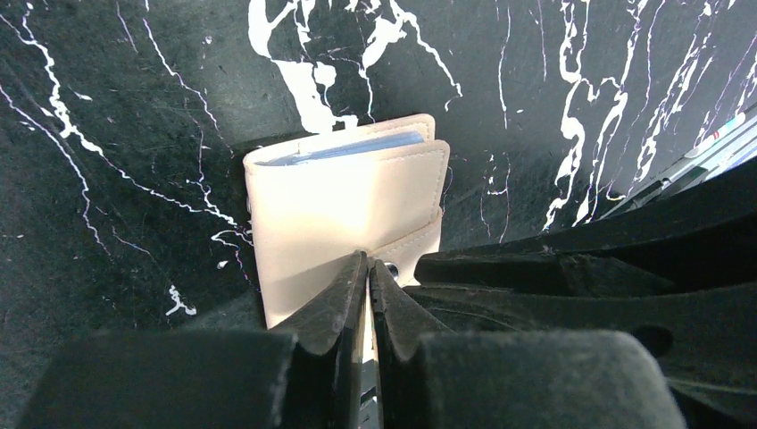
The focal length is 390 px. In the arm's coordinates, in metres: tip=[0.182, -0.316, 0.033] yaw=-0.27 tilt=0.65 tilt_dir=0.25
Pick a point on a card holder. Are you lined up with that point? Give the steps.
Card holder: at (344, 215)
Spot straight below the gripper: (342, 241)
Gap right in the picture ≈ -0.006 m
Gap up in the picture ≈ 0.023 m
Picture right, in the arm's axes = (cos(yaw), sin(yaw)) = (cos(-0.27), sin(-0.27)) = (0.964, -0.267)
Picture up, in the arm's axes = (-sin(yaw), cos(yaw)) = (0.267, 0.964)
Move = gap right * picture right + gap up * picture up = -0.006 * (0.964, -0.267) + 0.023 * (0.267, 0.964) = (0.000, 0.024) m
New position = tip + move = (0.182, -0.316) + (0.000, 0.024) = (0.182, -0.292) m
Distance to move = sqrt(0.000^2 + 0.024^2) = 0.024 m
Lined up (within 0.02 m)? 0.024 >= 0.02, so no
